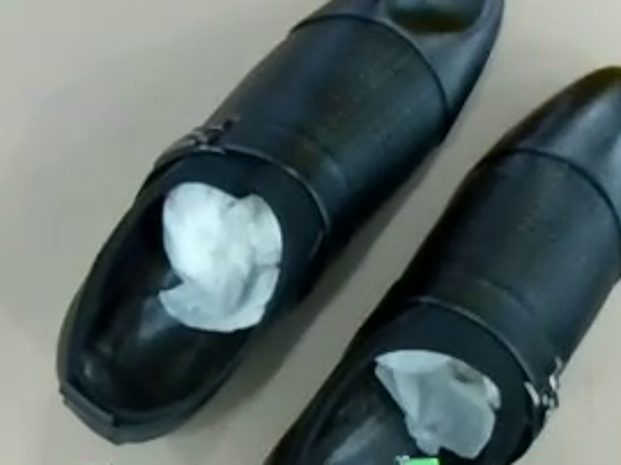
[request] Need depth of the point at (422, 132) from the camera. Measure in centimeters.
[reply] 36 cm.
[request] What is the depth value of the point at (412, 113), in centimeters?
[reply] 35 cm.
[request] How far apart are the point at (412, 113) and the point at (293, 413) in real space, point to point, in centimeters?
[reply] 15 cm.
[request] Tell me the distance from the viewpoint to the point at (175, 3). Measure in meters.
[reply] 0.41 m.
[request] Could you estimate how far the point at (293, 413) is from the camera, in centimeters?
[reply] 39 cm.
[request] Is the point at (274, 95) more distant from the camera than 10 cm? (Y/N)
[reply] Y.
